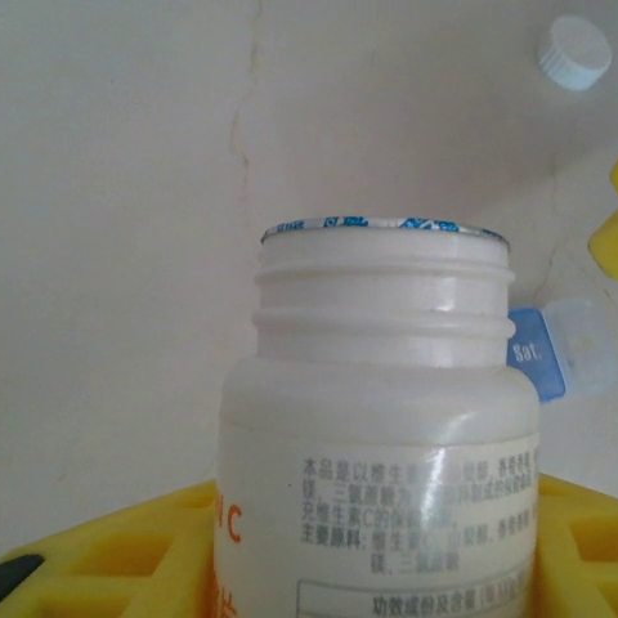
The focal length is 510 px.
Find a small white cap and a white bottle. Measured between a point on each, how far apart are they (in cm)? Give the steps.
Small white cap: pixel (574, 52), depth: about 29.0 cm
White bottle: pixel (377, 425), depth: about 5.5 cm
Difference across the image: about 20.2 cm
Depth difference = 29.0 - 5.5 = 23.5 cm
Straight-line distance = sqrt(difference across the image^2 + depth difference^2) = sqrt(20.2^2 + 23.5^2) = 31.0 cm
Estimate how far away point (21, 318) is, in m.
0.180
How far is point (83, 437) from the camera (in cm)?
17.4
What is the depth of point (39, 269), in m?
0.187
